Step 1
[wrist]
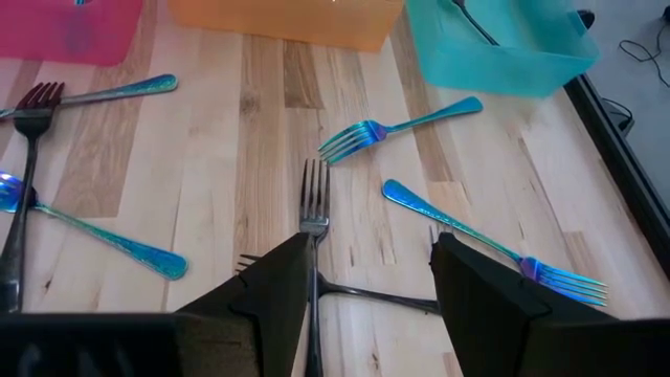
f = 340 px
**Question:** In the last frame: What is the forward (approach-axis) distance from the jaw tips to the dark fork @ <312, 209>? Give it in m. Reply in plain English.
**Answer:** Close to 0.169 metres.

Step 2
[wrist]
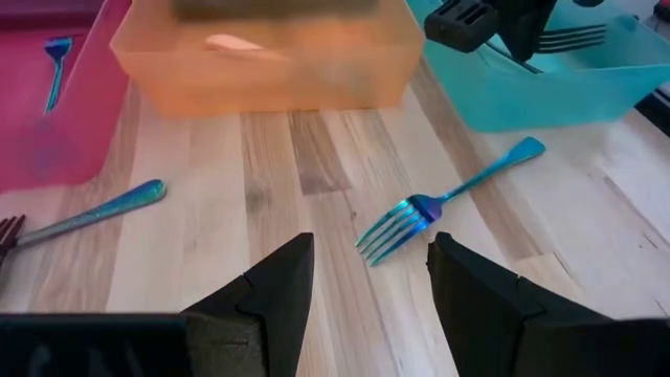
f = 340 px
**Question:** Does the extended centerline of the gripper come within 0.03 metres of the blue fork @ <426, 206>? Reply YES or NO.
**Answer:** NO

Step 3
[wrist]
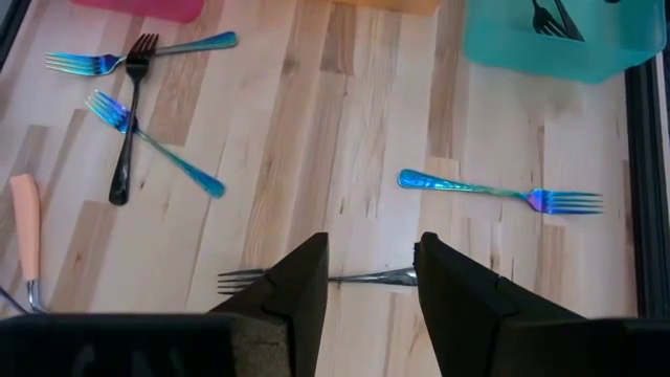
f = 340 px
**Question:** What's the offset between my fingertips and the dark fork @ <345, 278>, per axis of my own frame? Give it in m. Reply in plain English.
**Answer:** Estimate: 0.004 metres left, 0.145 metres down and 0.191 metres forward.

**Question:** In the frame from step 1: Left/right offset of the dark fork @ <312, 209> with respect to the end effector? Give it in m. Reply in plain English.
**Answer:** About 0.033 metres left, I think.

